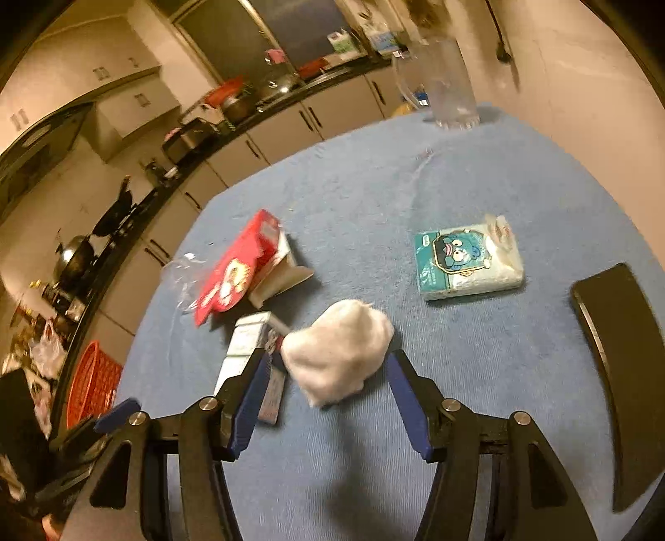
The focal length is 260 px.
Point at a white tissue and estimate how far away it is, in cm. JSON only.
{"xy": [331, 357], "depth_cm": 13.6}
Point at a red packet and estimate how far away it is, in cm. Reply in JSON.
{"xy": [229, 280], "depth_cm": 20.4}
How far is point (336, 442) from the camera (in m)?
0.14
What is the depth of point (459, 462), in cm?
5.0
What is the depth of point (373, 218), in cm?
25.3
